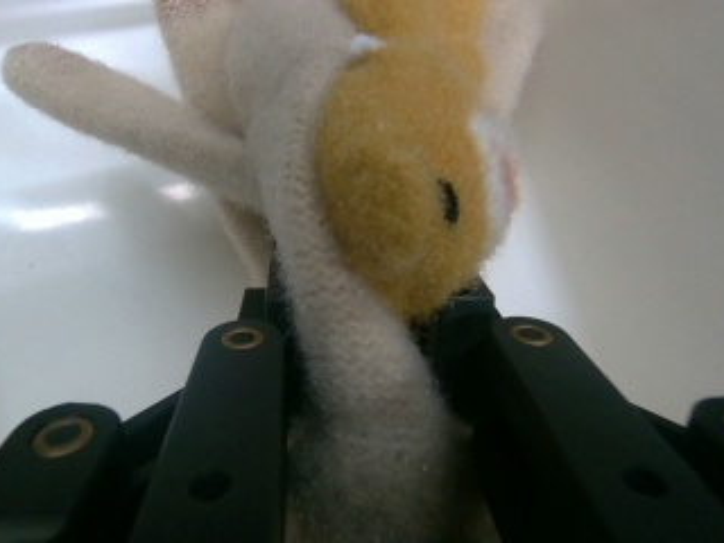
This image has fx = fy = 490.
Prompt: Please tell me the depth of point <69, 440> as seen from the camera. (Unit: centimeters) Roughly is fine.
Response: around 6cm

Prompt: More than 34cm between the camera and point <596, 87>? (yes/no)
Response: no

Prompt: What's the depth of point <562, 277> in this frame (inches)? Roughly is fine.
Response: around 7in

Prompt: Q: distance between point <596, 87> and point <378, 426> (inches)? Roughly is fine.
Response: around 8in

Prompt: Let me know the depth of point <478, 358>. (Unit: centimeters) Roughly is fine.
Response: around 8cm

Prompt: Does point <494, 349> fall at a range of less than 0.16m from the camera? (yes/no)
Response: yes

